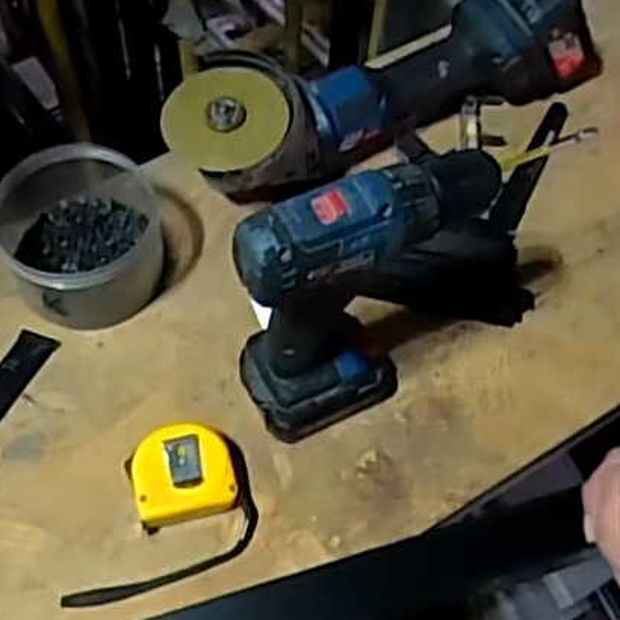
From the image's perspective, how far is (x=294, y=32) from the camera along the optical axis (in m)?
1.782

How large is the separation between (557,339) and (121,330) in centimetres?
32.6

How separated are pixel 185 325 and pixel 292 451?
124 mm

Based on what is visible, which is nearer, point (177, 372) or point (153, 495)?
point (153, 495)

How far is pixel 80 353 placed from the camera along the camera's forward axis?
0.666 m

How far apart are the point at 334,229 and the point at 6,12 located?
1.504 meters

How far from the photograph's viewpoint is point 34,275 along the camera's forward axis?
2.039 feet

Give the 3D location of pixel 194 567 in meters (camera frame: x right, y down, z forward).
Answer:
(-0.076, 0.169, 0.592)

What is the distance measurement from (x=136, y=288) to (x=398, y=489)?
236mm

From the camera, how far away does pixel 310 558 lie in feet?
1.965

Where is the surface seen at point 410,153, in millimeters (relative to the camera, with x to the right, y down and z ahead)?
(84, -130, 767)

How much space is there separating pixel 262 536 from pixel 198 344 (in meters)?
0.152

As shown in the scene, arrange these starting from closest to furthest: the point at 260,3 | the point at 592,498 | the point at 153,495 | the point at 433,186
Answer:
the point at 592,498
the point at 433,186
the point at 153,495
the point at 260,3

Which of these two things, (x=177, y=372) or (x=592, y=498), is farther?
(x=177, y=372)

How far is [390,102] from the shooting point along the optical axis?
72.8cm

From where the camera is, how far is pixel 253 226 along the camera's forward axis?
1.538ft

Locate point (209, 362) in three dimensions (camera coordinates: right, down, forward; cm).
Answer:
(-7.3, 3.8, 66.4)

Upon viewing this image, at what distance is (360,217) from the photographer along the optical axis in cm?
47.9

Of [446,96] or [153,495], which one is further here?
[446,96]

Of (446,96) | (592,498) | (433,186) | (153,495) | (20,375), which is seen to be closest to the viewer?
(592,498)

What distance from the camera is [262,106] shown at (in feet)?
2.193

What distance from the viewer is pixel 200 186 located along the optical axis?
28.80 inches

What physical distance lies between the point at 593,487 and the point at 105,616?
32.1cm
